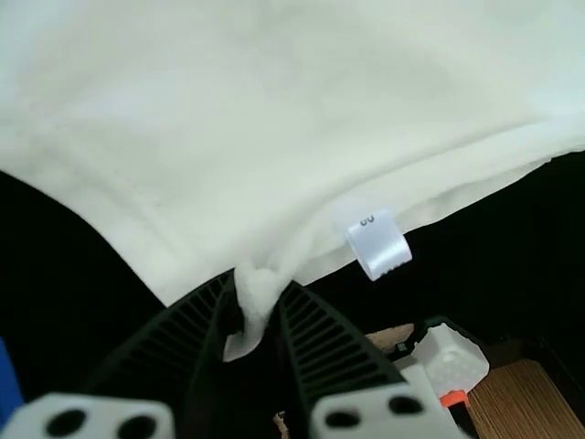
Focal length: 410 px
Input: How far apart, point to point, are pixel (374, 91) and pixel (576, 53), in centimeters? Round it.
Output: 8
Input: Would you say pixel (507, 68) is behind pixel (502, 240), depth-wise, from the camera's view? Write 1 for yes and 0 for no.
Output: 0
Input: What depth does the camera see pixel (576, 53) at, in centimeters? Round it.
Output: 15
